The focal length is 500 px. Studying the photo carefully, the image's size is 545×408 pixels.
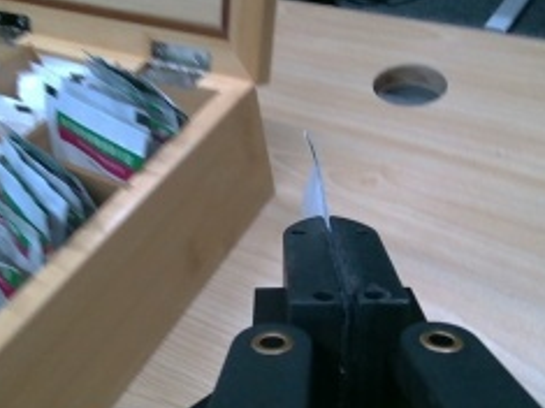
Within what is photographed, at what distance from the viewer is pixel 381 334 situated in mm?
78

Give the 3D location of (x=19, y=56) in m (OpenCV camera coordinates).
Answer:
(-0.145, -0.084, 0.295)

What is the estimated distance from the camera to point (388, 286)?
82mm

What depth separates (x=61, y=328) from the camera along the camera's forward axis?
178 millimetres

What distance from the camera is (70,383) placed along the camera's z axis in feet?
0.623

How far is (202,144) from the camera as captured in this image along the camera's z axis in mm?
220

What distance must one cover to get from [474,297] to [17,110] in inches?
9.40

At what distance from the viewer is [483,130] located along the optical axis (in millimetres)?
306

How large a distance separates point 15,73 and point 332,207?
196 millimetres

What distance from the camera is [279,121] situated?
33.8cm

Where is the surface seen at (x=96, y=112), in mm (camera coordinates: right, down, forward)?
(-73, -38, 213)

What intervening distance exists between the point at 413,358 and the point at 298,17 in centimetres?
40.8

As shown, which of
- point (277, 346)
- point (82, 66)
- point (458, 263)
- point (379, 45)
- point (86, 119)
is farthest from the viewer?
point (379, 45)

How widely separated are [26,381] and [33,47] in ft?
0.669

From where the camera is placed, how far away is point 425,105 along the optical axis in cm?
33.1

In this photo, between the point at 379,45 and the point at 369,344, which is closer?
the point at 369,344

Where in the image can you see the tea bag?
(314, 188)

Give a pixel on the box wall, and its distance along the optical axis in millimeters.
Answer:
(140,263), 206 millimeters

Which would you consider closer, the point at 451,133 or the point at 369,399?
the point at 369,399
